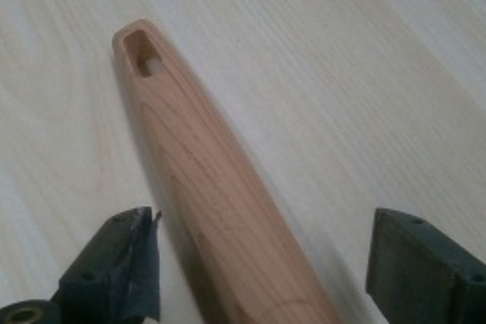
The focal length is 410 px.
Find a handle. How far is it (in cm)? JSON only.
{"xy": [283, 319], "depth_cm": 9.0}
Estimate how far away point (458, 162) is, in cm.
13.2
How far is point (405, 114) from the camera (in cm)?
13.8
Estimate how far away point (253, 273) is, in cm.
9.5
